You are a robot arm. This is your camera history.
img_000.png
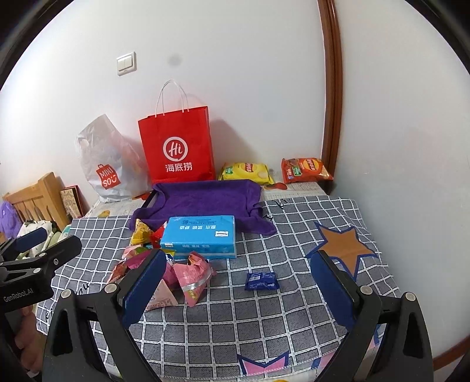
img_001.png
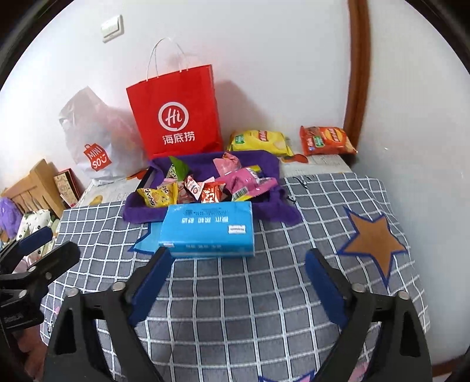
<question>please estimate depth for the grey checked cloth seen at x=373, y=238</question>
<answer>288 mm</answer>
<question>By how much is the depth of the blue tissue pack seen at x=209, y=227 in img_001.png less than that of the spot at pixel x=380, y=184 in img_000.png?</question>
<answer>142 mm</answer>
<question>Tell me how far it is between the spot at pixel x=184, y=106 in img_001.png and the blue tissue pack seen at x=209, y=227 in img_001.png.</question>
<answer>315 mm</answer>
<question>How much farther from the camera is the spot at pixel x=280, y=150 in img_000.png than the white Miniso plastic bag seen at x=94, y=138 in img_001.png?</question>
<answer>337 mm</answer>
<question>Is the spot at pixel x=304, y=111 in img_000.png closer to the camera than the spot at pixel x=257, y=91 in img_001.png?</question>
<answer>no</answer>
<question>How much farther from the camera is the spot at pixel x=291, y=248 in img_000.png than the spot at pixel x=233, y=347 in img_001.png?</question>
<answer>191 mm</answer>
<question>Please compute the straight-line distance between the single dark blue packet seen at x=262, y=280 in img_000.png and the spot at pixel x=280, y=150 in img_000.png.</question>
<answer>543 mm</answer>
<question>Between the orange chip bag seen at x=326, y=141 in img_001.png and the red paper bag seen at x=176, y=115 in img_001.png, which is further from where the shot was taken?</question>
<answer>the orange chip bag</answer>
